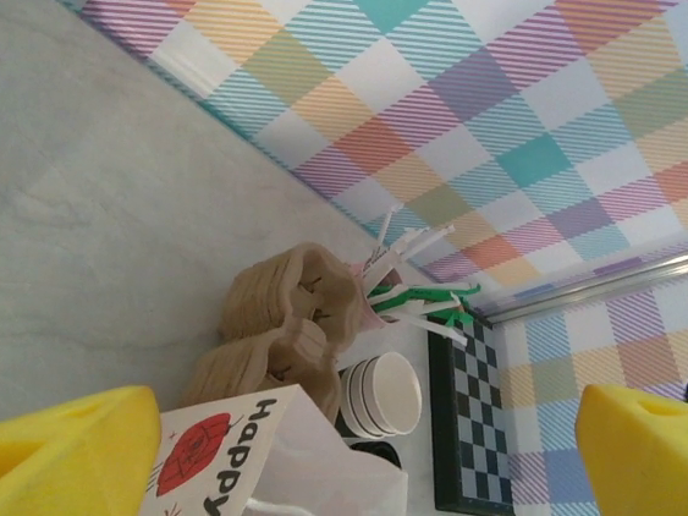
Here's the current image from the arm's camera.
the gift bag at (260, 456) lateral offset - 5.2 cm to the left
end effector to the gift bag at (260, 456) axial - 9.9 cm
